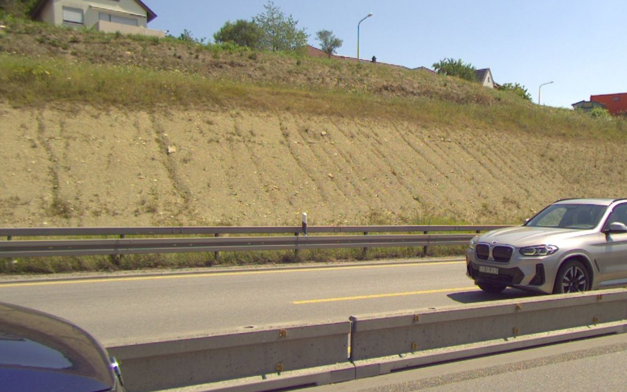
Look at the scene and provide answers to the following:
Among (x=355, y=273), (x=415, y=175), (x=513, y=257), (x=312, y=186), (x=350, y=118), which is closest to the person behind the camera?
(x=513, y=257)

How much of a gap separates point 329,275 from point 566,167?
23.2 m

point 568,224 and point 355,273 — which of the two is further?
point 355,273

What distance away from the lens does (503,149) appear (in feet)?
93.5

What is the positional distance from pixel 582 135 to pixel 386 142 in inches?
710

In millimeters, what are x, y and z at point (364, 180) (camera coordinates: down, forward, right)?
(-611, 21379, 2048)

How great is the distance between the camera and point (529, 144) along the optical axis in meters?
30.5

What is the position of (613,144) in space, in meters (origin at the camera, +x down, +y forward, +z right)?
(-3.44, 35.38, 20.79)

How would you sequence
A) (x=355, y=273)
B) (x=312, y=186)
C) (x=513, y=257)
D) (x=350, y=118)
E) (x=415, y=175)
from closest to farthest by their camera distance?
(x=513, y=257), (x=355, y=273), (x=312, y=186), (x=415, y=175), (x=350, y=118)

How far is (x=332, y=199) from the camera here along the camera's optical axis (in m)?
19.6

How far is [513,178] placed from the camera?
25.6 m

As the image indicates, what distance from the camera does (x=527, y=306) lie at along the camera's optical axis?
5.56 metres

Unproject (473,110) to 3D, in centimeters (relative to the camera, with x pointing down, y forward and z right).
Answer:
(-506, 3230, 988)

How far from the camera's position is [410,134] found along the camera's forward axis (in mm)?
26491

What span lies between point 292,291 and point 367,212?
7.20 m

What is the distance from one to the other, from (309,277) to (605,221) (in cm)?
551

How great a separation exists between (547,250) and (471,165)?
17.9 m

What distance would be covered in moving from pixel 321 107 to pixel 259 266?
15.2 m

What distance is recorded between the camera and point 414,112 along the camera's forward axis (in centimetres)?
2890

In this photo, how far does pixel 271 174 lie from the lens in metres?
19.8

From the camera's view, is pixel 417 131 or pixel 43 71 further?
pixel 417 131

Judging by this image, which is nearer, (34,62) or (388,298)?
(388,298)

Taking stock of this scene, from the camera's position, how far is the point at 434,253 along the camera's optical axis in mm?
14739
